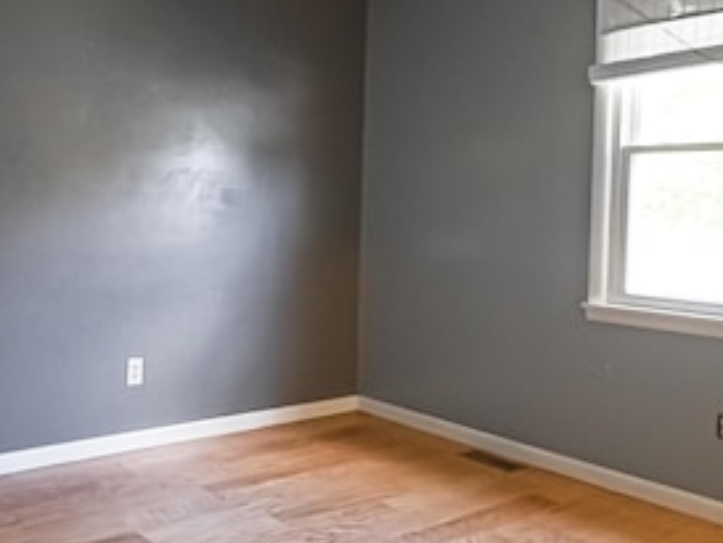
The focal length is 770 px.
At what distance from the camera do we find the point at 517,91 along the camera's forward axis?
3799mm

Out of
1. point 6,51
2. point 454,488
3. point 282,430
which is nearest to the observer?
point 6,51

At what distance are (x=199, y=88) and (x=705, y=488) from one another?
2.67 metres

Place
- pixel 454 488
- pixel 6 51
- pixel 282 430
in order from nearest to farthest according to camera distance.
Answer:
1. pixel 6 51
2. pixel 454 488
3. pixel 282 430

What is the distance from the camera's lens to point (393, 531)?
2.92 meters

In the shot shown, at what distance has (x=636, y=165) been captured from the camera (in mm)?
3506

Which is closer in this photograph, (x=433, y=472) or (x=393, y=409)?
(x=433, y=472)

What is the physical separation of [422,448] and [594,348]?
92cm

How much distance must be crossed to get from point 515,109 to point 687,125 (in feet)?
2.39

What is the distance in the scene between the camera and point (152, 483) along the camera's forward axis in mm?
3118

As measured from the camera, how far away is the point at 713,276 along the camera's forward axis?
337 cm

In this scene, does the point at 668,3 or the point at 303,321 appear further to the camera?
the point at 303,321

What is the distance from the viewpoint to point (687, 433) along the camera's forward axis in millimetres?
3402

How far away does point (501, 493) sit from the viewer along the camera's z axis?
3.40 metres

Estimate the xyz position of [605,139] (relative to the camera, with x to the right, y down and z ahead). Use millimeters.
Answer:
(977, -571, 3537)

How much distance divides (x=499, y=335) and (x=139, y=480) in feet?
5.99

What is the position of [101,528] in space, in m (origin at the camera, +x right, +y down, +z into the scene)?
(-0.93, 0.92, 2.66)

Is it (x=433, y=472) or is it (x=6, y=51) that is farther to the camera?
(x=433, y=472)

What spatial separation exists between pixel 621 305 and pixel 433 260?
3.14 ft

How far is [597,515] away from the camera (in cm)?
328

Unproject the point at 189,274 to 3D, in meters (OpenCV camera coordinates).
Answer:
(-0.85, 0.01, 3.67)

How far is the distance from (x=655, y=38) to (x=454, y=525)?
2.06m

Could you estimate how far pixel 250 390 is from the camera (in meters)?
3.99
